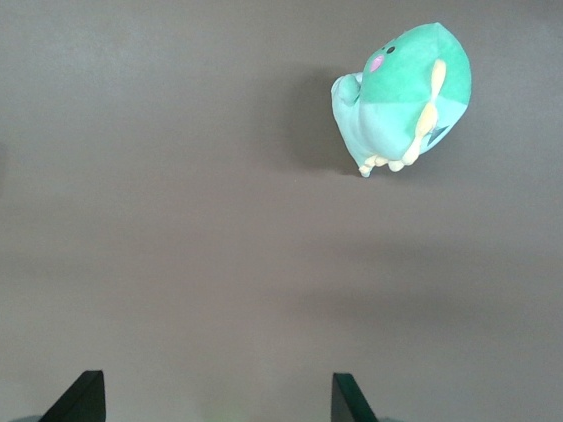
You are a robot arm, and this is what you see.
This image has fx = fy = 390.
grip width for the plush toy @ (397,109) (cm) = 11
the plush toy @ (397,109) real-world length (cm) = 17
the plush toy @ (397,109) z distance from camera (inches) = 15
